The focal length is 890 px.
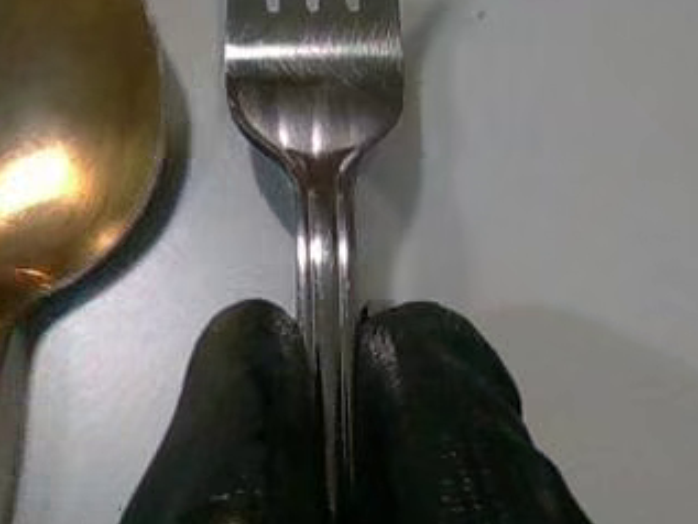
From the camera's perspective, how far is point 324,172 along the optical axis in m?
0.113

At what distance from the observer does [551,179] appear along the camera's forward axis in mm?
128

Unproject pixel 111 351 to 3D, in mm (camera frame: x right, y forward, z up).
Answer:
(-31, 115, -12)

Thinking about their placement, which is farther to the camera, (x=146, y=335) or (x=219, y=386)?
(x=146, y=335)

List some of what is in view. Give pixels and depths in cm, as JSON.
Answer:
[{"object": "silver fork", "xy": [311, 69], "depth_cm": 11.9}, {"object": "gold spoon", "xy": [18, 142], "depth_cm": 11.6}]

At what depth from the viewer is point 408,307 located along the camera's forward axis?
9.8cm

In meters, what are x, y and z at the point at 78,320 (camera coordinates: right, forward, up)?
(-0.036, 0.117, -0.008)

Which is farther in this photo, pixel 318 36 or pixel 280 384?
pixel 318 36

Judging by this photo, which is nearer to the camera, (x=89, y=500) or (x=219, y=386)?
(x=219, y=386)

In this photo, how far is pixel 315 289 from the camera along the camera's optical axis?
106 mm

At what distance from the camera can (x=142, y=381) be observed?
11.3 cm

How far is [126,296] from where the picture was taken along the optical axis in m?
0.118

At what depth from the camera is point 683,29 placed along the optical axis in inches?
5.53

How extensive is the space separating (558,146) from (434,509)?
0.247 ft

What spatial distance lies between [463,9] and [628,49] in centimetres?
2.5

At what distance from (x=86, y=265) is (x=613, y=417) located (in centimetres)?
6.9

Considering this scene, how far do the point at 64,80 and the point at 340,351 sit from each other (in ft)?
0.175

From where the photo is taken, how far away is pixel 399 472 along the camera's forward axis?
7.3 centimetres
